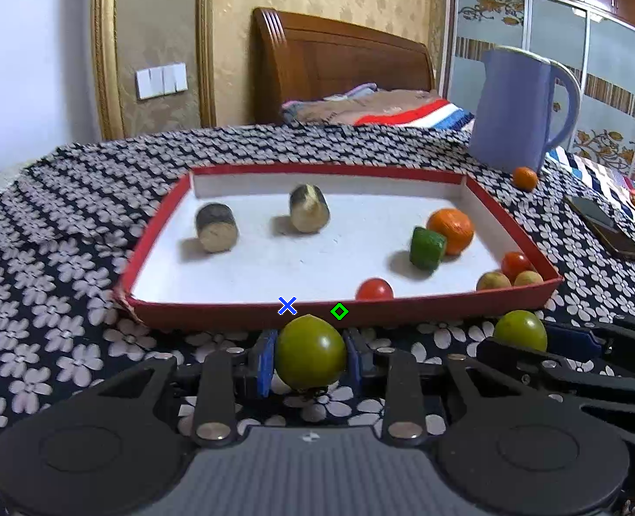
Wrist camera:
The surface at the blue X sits 0.18 m from the camera.
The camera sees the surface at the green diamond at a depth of 0.19 m.
